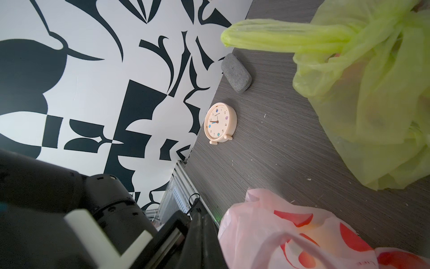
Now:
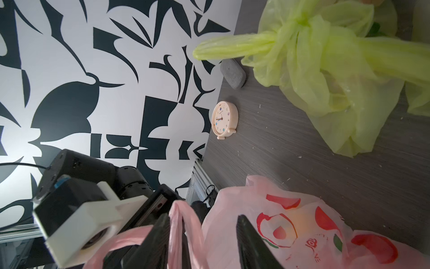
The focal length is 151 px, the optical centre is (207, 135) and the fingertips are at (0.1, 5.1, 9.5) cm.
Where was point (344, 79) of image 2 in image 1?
out of view
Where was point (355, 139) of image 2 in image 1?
[397, 175]
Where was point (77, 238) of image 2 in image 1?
out of view
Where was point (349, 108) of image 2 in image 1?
[409, 141]
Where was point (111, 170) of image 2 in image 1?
[75, 182]
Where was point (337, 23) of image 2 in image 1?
out of view
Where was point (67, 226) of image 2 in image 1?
out of view
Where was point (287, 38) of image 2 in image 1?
[382, 39]
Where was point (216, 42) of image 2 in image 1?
[263, 26]
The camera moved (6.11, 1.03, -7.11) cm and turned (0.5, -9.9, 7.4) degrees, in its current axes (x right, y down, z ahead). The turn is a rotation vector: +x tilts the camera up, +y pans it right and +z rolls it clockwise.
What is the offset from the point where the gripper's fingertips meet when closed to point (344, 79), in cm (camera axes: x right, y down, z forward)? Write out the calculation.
Match in image 1: out of view, so can't triangulate
Estimated depth ≈ 15.6 cm
Right of the camera ≈ 14.3 cm
Down from the camera ≈ -5.5 cm
Offset = (right, down, depth) - fingertips = (14.3, -5.5, 15.6) - (0.1, 5.1, 9.5) = (14.2, -10.6, 6.1) cm
Between the fingers? no
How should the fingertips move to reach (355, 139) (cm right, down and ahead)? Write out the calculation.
Match in image 1: (397, 175)
Lens distortion: small
Corrected for the turn = (397, 175) rotated by (-0.5, 9.9, -7.4) degrees = (490, 154)
Disparity in x = 490 - 355 = 135 px
Pixels from centre = 490 - 207 = 283 px
Depth = (focal length * move right - pixels from centre * move ahead) / disparity = (151 * 6.11 - 283 * (-7.11)) / 135 = (922.61 - (-2012.13)) / 135 = 2934.74 / 135 = 21.7 cm
Right of the camera ≈ 21.5 cm
Down from the camera ≈ 0.5 cm
Offset = (right, down, depth) - fingertips = (21.5, 0.5, 21.7) - (0.1, 5.1, 9.5) = (21.4, -4.6, 12.2) cm
Between the fingers? no
